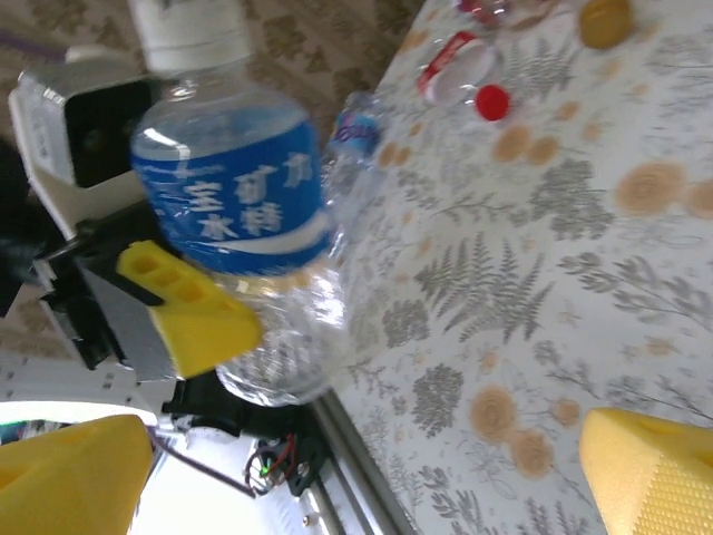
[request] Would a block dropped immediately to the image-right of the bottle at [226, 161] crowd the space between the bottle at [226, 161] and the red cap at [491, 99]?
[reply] yes
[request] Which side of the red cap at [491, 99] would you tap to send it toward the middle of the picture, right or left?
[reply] right
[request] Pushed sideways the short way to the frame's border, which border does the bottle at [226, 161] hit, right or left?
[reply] left
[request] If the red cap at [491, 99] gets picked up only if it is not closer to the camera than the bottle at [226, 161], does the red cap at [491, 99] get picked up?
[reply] yes
